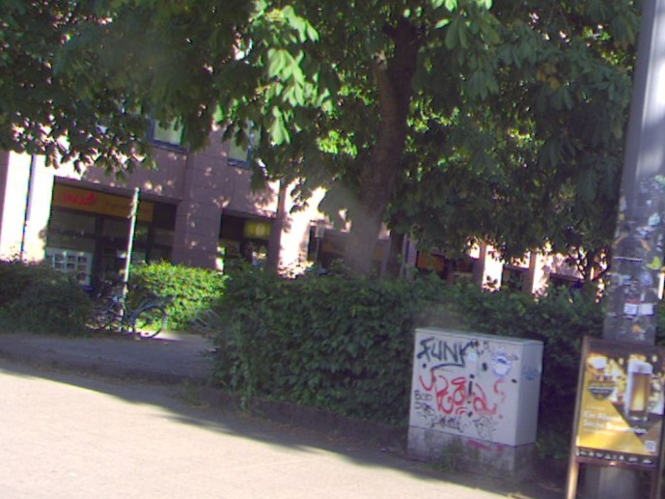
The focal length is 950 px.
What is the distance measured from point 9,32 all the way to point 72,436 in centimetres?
900

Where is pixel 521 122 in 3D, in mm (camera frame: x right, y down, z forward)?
(2776, -1825, 14005)

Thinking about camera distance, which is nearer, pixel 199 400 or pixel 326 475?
pixel 326 475

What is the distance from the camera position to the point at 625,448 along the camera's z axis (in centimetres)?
663

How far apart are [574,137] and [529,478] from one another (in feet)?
12.5

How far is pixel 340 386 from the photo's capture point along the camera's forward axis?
32.2 ft

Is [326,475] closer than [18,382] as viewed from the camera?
Yes

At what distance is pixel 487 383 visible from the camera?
7752 millimetres

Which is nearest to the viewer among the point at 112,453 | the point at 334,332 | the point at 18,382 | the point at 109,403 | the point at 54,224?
the point at 112,453

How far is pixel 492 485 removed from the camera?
7.54m

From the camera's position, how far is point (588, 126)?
9867 mm

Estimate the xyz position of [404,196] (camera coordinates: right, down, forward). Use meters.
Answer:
(1.05, -0.74, 13.87)

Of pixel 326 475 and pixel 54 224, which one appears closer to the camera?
pixel 326 475

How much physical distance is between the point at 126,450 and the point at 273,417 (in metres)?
2.15

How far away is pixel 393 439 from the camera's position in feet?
29.1

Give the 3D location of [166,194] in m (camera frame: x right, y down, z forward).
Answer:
(-5.09, -1.63, 32.99)

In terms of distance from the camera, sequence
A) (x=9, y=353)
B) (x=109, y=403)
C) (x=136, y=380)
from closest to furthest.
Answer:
(x=109, y=403), (x=136, y=380), (x=9, y=353)

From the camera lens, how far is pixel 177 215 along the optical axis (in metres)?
33.5

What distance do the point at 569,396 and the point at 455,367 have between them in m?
1.05

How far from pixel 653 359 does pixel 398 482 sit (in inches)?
88.4

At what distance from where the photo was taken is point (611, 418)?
6.69 metres

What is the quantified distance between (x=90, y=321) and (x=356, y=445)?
34.0ft

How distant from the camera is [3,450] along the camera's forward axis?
7927 mm
